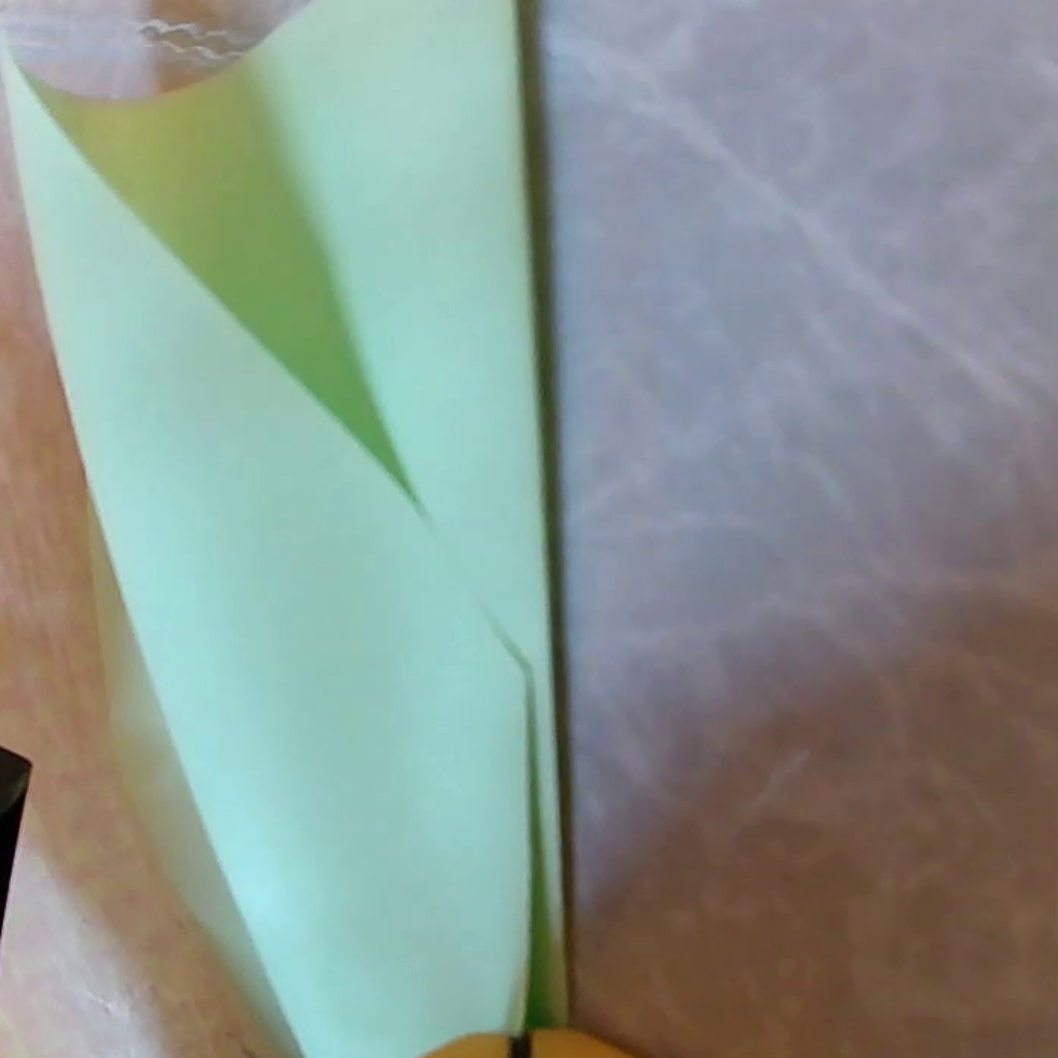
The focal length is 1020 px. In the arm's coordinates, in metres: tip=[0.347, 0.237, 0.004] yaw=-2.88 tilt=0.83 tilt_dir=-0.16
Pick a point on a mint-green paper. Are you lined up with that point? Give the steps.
Mint-green paper: pixel (286, 253)
Going straight down, the gripper lands at: (536, 1034)
Gap right in the image ≈ -0.025 m
Gap up in the image ≈ 0.075 m
Image right, in the arm's axes = (cos(yaw), sin(yaw)) = (cos(-2.88), sin(-2.88)) = (-0.966, -0.259)
Image up, in the arm's axes = (-sin(yaw), cos(yaw)) = (0.259, -0.966)
Move = gap right × image right + gap up × image up = -0.025 × (-0.966, -0.259) + 0.075 × (0.259, -0.966) = (0.044, -0.066) m
Target = tip + move = (0.347, 0.237) + (0.044, -0.066) = (0.391, 0.171) m
Length of the move = √(0.044² + (-0.066)²) = 0.079 m
Lined up (within 0.02 m)? 0.079 ≥ 0.02, so no
